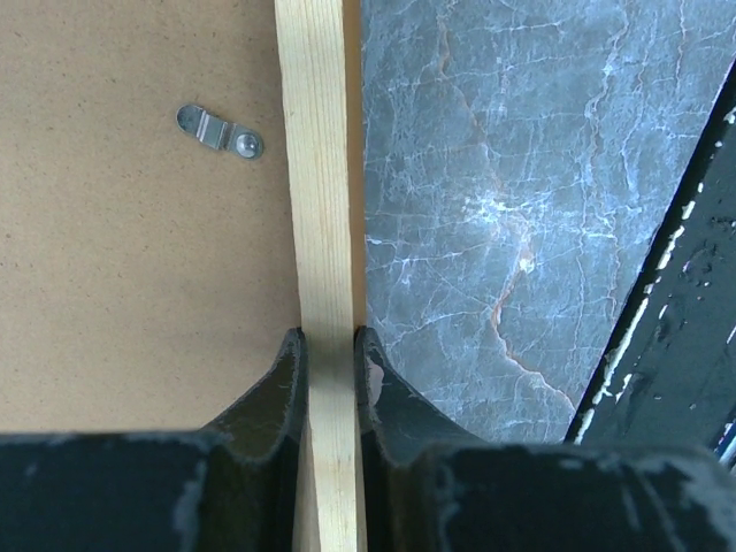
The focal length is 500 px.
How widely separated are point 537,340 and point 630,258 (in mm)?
48

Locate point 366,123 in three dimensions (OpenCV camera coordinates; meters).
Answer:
(-0.001, -0.054, 0.177)

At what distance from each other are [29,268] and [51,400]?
0.233 feet

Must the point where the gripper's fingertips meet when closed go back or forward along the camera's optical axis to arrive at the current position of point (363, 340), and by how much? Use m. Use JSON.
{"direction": "back", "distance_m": 0.021}

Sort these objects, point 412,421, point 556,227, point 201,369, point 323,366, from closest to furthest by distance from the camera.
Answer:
point 412,421
point 323,366
point 556,227
point 201,369

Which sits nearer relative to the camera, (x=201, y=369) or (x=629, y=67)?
(x=629, y=67)

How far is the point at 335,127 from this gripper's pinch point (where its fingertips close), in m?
0.063

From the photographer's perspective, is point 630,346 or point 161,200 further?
point 630,346

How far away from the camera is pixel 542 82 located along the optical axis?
16.9cm

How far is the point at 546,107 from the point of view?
17.3cm

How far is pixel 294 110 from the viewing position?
11.5 cm

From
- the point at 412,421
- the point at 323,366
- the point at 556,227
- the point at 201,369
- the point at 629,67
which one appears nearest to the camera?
the point at 412,421

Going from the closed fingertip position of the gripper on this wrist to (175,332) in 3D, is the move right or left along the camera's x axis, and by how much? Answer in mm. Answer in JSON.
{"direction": "left", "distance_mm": 71}

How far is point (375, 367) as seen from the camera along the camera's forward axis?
0.109 metres

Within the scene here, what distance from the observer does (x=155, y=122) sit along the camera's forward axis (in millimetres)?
169

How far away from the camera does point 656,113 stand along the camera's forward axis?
172mm

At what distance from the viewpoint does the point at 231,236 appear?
0.609 feet

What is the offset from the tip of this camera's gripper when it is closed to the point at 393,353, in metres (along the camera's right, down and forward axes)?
(0.021, 0.015, 0.069)

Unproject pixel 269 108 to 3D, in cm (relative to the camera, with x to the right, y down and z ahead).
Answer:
(-3.3, -5.7, 16.6)

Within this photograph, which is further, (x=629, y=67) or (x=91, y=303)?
(x=91, y=303)

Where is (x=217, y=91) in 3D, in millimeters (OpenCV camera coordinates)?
(-51, -62, 165)

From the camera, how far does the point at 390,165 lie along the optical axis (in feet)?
0.599

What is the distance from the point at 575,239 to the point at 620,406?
0.083 metres

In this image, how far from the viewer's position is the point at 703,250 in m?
0.191

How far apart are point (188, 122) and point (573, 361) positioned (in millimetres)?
180

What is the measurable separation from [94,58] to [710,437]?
28.8 cm

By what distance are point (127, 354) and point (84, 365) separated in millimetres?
23
